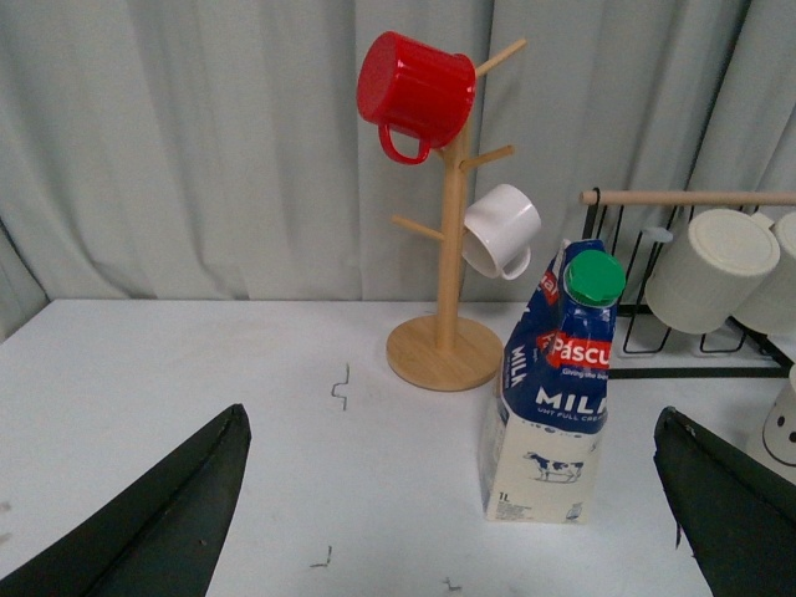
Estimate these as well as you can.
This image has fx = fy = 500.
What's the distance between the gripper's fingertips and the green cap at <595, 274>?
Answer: about 0.206 m
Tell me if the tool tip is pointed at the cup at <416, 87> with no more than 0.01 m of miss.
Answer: no
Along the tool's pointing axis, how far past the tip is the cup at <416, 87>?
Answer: about 0.312 m
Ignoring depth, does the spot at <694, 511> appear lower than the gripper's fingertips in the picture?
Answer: yes
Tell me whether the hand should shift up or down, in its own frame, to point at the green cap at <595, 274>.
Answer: down
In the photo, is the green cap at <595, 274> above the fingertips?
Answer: yes
